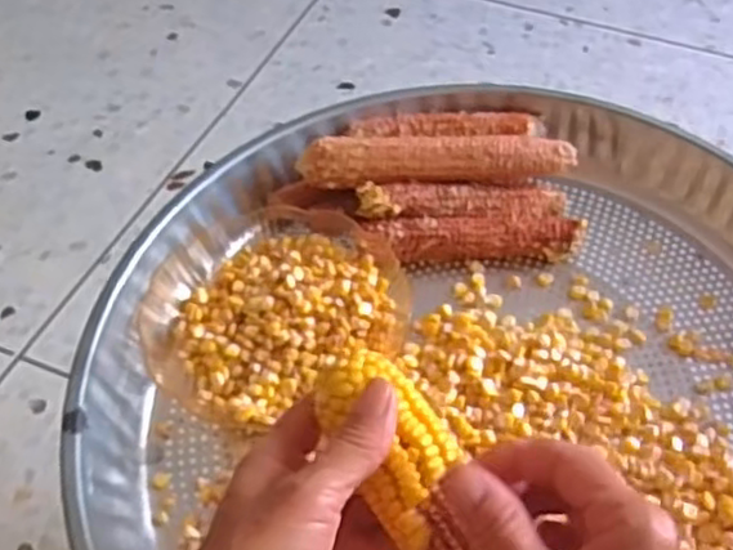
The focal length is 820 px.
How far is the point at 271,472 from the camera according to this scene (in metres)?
0.345

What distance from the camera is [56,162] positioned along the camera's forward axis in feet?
3.955

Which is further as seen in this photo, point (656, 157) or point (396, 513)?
point (656, 157)

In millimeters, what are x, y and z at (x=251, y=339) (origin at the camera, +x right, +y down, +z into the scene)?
(-75, 42, 552)

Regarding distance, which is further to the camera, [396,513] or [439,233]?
[439,233]

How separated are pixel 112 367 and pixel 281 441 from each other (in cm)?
20.1

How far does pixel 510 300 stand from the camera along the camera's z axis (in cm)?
59.0

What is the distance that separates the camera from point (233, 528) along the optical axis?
0.314 metres

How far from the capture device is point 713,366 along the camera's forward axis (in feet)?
1.811

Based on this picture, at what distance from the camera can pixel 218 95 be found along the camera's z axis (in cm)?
127.6

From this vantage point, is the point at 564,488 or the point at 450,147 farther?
the point at 450,147

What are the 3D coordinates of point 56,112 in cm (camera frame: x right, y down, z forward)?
(-46.9, -24.8, 126.7)

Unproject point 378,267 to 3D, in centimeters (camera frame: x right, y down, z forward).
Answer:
(0.9, -0.6, 58.2)

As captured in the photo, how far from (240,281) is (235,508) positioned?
0.276 meters

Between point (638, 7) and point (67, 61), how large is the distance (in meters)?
0.977

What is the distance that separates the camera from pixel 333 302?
0.563m

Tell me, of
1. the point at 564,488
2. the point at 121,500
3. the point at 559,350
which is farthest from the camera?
the point at 559,350

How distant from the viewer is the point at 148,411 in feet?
1.769

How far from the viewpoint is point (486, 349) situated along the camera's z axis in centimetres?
55.0

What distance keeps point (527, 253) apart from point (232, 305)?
215 millimetres

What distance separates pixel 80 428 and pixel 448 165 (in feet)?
0.992

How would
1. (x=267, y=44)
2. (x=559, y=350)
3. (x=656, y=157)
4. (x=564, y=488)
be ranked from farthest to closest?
1. (x=267, y=44)
2. (x=656, y=157)
3. (x=559, y=350)
4. (x=564, y=488)

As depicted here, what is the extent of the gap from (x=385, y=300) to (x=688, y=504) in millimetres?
228
